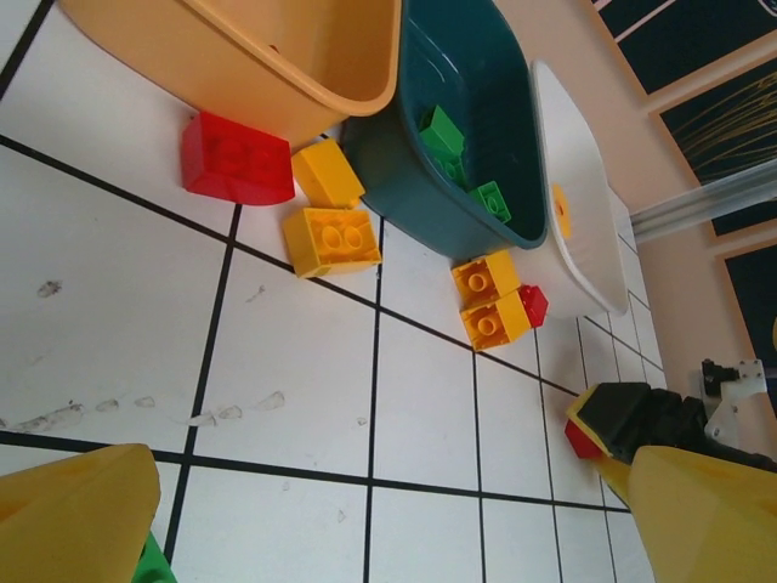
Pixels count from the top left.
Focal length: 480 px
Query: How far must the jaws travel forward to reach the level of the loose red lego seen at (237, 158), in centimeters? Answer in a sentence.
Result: The fingertips would come level with the loose red lego seen at (237, 158) after a forward move of 15.5cm.
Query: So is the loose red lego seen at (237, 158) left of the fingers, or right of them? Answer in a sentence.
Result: With the gripper as reference, the loose red lego seen at (237, 158) sits to the left.
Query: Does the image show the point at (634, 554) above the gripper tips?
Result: No.
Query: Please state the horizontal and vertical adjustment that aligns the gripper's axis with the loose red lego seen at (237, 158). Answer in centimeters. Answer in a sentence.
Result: Aligning the claw with the loose red lego seen at (237, 158) in the tool frame takes 7.1cm left and 3.0cm up.
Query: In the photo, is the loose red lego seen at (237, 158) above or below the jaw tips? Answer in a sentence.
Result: In the photo, the loose red lego seen at (237, 158) is above the jaw tips.
